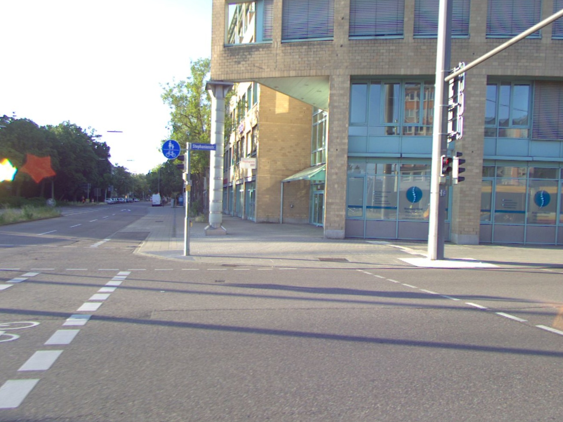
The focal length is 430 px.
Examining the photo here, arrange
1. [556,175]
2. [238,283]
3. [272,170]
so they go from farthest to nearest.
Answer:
[272,170] > [556,175] > [238,283]

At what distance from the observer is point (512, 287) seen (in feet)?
30.3

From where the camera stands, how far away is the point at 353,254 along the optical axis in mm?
14127

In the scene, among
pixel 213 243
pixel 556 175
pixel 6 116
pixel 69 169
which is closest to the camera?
pixel 213 243

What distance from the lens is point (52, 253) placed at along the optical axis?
11.8 m

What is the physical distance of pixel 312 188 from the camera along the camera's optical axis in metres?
30.4

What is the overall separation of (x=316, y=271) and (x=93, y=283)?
531 centimetres

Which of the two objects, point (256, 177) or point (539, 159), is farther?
point (256, 177)

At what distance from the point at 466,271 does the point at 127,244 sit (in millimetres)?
11543

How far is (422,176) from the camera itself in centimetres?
1916

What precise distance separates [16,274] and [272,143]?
22.7m

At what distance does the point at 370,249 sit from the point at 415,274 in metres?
3.98

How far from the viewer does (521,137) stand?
754 inches

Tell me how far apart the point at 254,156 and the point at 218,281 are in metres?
21.8

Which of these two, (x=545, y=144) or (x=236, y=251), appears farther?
(x=545, y=144)

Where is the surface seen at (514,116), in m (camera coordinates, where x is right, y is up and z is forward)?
(9.85, 3.87, 19.12)

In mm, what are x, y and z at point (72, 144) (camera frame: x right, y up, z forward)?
(-34381, 10502, 67876)

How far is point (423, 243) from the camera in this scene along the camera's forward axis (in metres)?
17.3

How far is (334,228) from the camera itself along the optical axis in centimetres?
1866

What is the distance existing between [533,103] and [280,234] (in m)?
12.0

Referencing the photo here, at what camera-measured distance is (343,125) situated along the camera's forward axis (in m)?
18.5

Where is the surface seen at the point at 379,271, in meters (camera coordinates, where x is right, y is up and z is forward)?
(2.50, -1.49, 11.22)

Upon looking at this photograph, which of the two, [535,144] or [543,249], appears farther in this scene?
[535,144]
